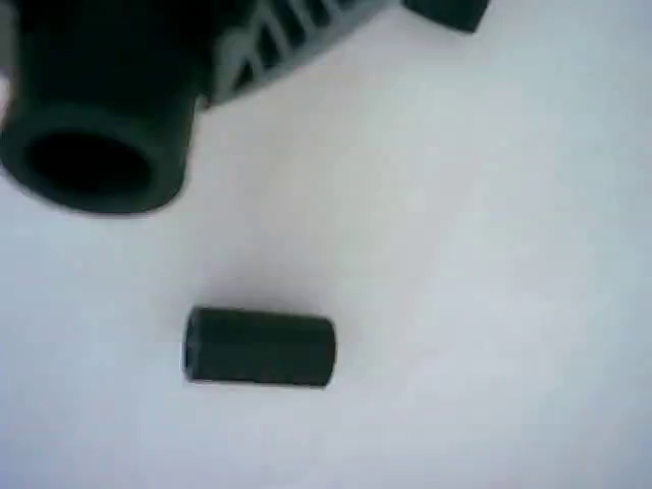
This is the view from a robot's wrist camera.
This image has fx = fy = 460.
Q: What's the depth of point x=344, y=470 in this frame? Answer in centimetres.
A: 19.9 centimeters.
Q: Please tell me the depth of point x=442, y=421 as seen from the camera. Answer in centimetres.
A: 20.2 centimeters.
Q: is the camera less than 36 centimeters away from point x=533, y=436
Return a boolean.
A: True
Q: What is the depth value of point x=530, y=453? Answer in centimetres.
A: 19.1 centimeters.
Q: quick q: point x=308, y=421 under 30 centimeters from the cam? Return a boolean.
A: True
Q: distance from camera to point x=311, y=471? Answer in centimetres.
A: 20.0 centimeters.
Q: Give me the range from the camera to point x=499, y=445. Answer in centimetres.
A: 19.4 centimeters.
